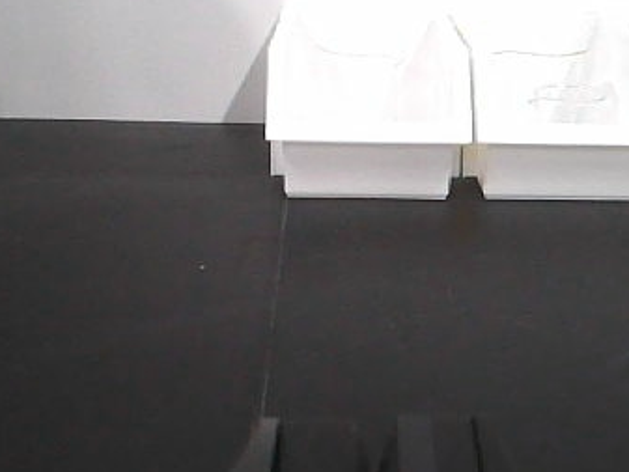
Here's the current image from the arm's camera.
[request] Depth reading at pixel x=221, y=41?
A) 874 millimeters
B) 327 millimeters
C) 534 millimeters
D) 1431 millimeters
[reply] A)
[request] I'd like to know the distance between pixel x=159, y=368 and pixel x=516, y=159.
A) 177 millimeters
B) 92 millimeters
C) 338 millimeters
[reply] C)
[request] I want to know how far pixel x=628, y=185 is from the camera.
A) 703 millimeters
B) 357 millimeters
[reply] A)
